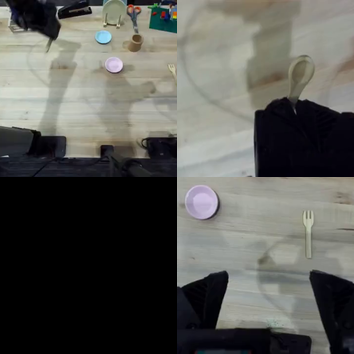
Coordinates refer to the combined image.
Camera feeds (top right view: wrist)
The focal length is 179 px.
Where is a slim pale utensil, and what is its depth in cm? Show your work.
Position in the image: (300, 74)
Edge pixels: (288, 73), (306, 84)
Apparent span = √((306 - 288)² + (84 - 73)²) = 21 px
Physical span ≈ 2.3 cm
Distance from the camera = focal length · physical span / apparent span = 179 · 2.3 / 21 = 19.6 cm
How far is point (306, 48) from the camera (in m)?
0.36
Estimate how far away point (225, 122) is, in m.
0.40
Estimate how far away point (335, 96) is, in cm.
39.1
